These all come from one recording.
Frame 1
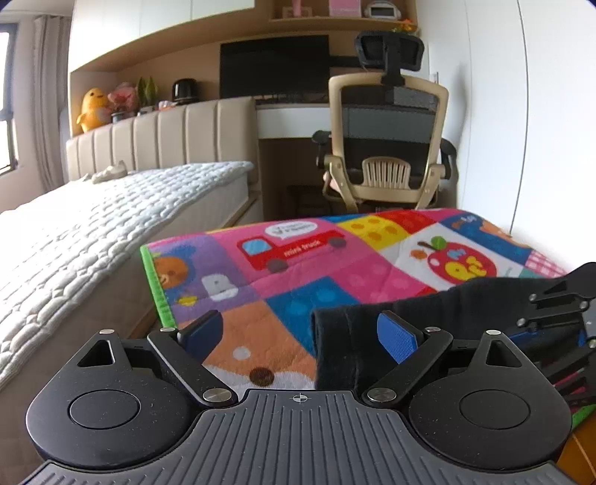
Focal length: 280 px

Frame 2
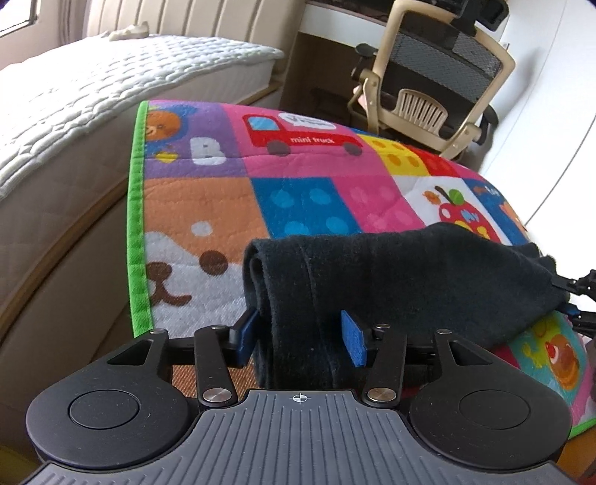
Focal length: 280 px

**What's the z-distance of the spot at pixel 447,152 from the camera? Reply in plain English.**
Around 33.8 in.

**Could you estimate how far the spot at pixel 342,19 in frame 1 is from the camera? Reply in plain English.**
I'd estimate 47.7 in.

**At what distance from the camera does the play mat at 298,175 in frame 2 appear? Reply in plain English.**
10.9 in.

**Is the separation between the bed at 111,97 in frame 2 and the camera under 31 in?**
yes

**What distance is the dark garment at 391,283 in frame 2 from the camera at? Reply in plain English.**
Roughly 6.6 in.

